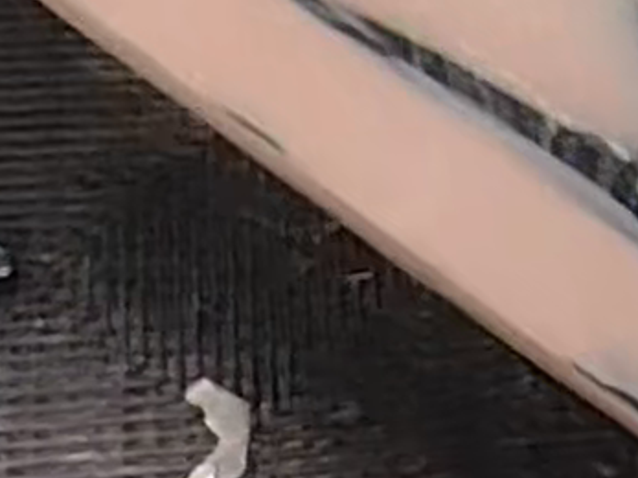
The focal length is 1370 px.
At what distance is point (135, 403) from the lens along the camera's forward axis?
98.4cm

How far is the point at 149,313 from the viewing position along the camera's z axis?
1013 mm

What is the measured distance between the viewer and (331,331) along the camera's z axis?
995 millimetres

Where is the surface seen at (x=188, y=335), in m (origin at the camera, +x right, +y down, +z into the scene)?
(-0.092, 0.070, 1.001)

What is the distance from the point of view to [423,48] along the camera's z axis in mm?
493

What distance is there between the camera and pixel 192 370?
98.9cm

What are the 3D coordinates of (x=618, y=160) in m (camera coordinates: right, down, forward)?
(0.101, -0.027, 0.455)

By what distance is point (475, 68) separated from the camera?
478 mm

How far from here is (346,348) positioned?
3.244 feet

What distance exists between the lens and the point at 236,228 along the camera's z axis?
3.380ft

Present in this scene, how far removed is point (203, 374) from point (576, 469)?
0.895 ft

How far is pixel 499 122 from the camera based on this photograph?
0.500m

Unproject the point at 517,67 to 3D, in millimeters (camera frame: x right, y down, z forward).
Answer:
(67, -58, 459)
